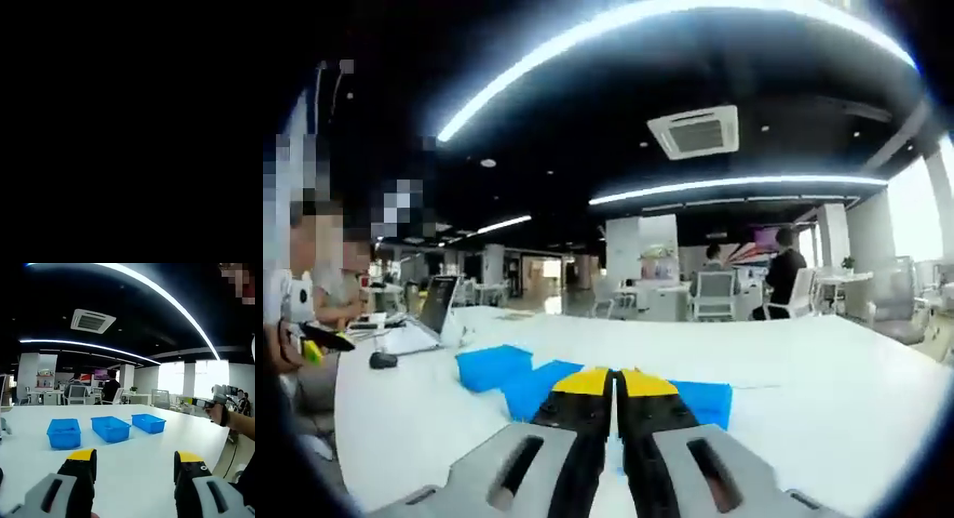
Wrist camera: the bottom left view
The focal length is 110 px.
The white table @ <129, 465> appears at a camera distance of 9.5 in.
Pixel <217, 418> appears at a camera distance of 12.1 in.
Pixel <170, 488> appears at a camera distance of 6.0 in.
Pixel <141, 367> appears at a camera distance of 204.4 in.
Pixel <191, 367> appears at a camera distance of 149.4 in.
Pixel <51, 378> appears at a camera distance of 125.8 in.
